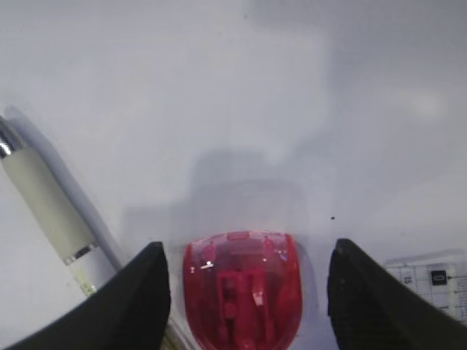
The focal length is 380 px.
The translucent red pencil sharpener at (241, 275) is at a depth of 122 millimeters.
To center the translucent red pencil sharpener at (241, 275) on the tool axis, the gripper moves 2 millimeters to the left and 7 millimeters down.
